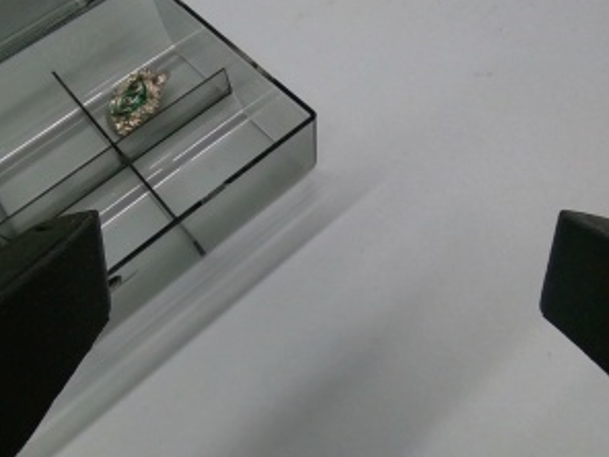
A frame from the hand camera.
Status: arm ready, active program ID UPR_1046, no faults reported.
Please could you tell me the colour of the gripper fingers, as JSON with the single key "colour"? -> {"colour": "black"}
Distance of pixel (x=482, y=124) from camera < 400mm? -> yes
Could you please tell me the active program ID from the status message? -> UPR_1046
Can you tell how far the small gold-and-green jewel @ (x=134, y=99) is from the camera? Answer in millimeters. -> 219
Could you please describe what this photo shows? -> A transparent, grey-tinted plastic box with crossed dividers sits at the upper left on a plain pale surface. A small gold-coloured ornament with green parts lies in one of its compartments. Two dark gripper fingers show at the left and right edges of the view.
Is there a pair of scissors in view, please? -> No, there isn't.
